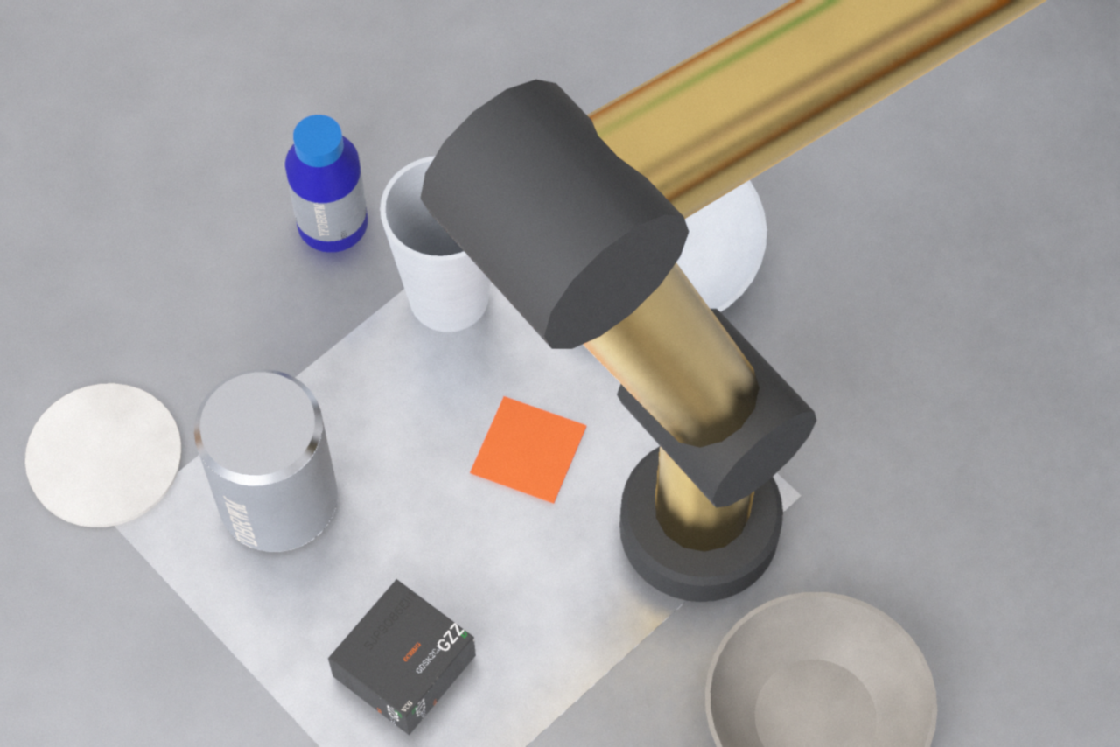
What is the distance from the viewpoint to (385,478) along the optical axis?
1433 millimetres

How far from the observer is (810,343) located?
1.476 metres

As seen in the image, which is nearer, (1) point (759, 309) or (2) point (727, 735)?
(2) point (727, 735)

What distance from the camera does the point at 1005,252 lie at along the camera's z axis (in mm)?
1505

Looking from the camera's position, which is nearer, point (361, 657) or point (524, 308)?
point (524, 308)

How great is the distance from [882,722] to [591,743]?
0.172 metres

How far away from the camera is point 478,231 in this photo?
35.90 inches

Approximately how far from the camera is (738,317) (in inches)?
58.43

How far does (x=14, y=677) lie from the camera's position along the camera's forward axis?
1.376m

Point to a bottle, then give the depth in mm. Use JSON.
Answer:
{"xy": [325, 185], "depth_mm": 1435}

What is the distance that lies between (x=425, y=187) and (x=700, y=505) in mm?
433

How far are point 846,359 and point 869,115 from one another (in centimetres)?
18.5

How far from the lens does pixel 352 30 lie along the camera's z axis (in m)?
1.582

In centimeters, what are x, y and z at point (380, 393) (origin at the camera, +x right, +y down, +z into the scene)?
(-11.4, 1.2, 145.9)

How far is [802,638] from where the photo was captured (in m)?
1.375

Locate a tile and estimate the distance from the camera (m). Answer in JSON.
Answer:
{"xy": [528, 450], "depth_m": 1.438}

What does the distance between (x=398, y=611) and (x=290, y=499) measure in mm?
92

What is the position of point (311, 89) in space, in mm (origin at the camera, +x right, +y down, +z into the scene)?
(-168, -192, 1560)

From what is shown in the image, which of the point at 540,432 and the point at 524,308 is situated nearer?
the point at 524,308
